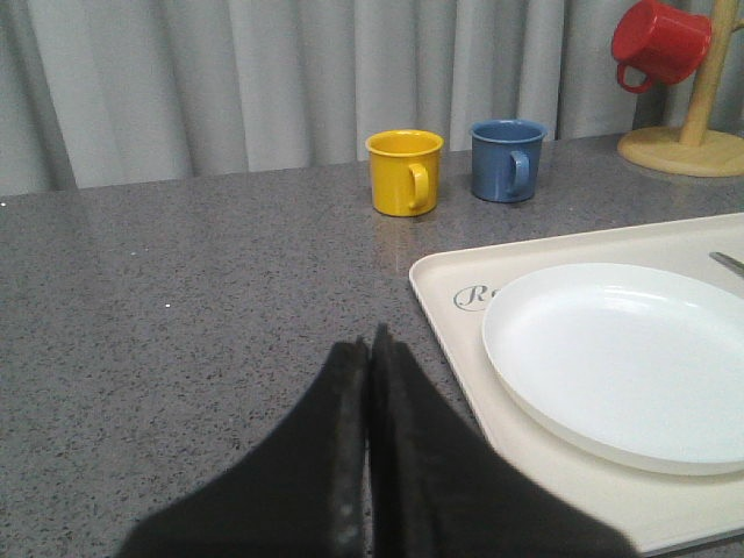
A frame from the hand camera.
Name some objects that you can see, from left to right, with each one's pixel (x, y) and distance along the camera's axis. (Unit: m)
- yellow mug: [403, 163], 0.546 m
- blue mug: [506, 154], 0.570 m
- white plate: [631, 365], 0.361 m
- beige tray: [660, 513], 0.271 m
- red mug: [664, 42], 0.597 m
- wooden mug stand: [693, 149], 0.689 m

